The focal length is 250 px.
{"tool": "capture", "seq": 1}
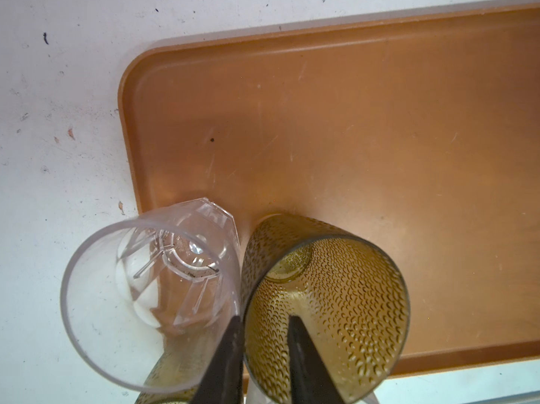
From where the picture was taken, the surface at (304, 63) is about 181 mm away.
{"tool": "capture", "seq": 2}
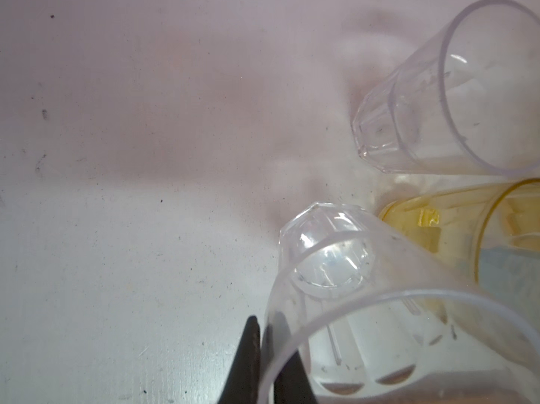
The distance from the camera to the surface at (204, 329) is 181 mm.
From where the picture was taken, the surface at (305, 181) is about 196 mm away.
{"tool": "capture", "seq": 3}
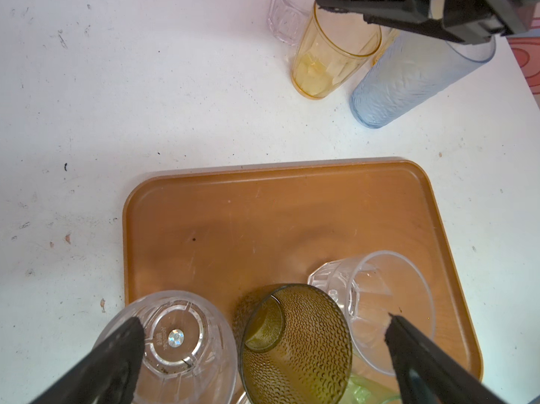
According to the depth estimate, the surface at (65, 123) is 240 mm from the camera.
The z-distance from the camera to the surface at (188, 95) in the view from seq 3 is 286 mm.
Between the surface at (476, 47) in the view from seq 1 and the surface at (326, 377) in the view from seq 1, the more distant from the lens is the surface at (476, 47) in the view from seq 1.
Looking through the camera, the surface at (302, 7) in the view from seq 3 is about 291 mm away.
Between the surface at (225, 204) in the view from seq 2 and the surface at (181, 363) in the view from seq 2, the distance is 108 mm.
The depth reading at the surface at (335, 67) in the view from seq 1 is 182 mm.
